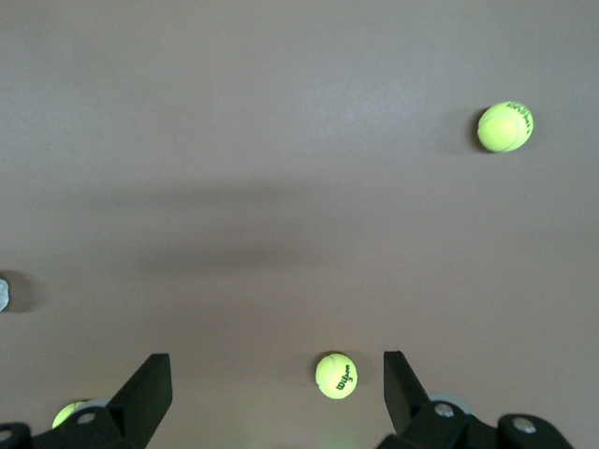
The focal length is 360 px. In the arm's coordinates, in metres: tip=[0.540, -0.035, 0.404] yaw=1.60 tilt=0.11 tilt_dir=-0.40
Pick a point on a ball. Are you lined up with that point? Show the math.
Ball: pixel (336, 376)
Spot straight below the gripper: (303, 207)
Offset right in the image ≈ 0.050 m
Offset up in the image ≈ -0.261 m
Image right, in the arm's axes = (cos(yaw), sin(yaw)) = (cos(1.60), sin(1.60)) = (-0.029, 1.000)
Image up, in the arm's axes = (-sin(yaw), cos(yaw)) = (-1.000, -0.029)
Move = offset right × image right + offset up × image up = 0.050 × (-0.029, 1.000) + (-0.261) × (-1.000, -0.029) = (0.260, 0.058) m
Goal = tip + move = (0.540, -0.035) + (0.260, 0.058) = (0.800, 0.023) m
Distance to move = √(0.260² + 0.058²) = 0.266 m
Lined up (within 0.02 m)? 0.266 ≥ 0.02, so no
